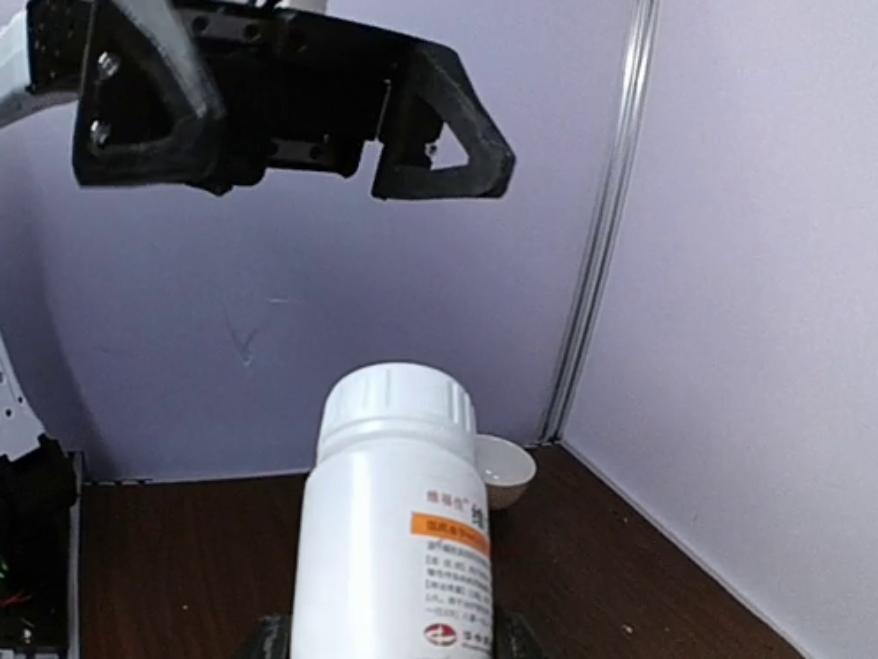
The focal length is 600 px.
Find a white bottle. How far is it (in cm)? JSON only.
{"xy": [391, 640], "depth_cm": 7.1}
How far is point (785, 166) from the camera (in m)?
0.589
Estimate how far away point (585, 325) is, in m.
0.909
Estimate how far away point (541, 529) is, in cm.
70.1
